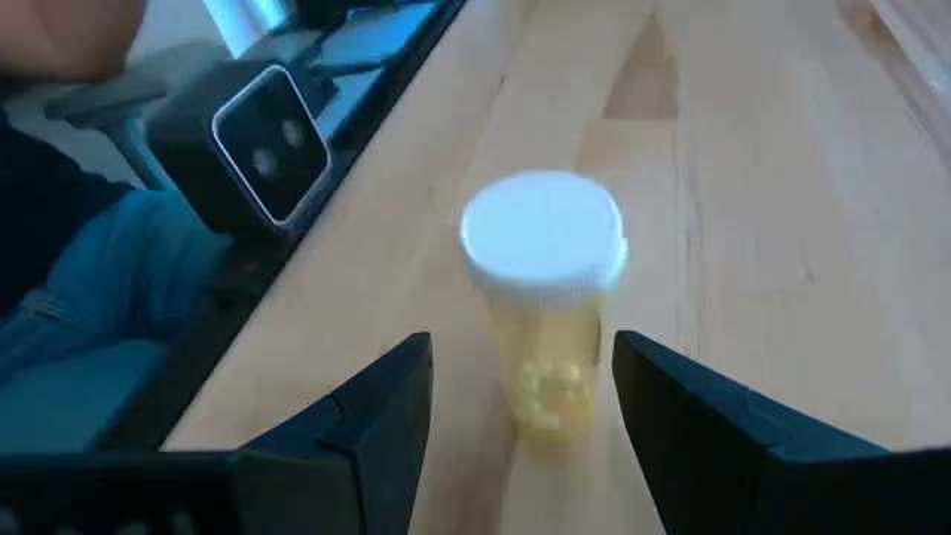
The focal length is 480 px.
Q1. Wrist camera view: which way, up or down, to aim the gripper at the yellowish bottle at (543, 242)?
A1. up

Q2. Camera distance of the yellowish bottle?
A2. 2.9 inches

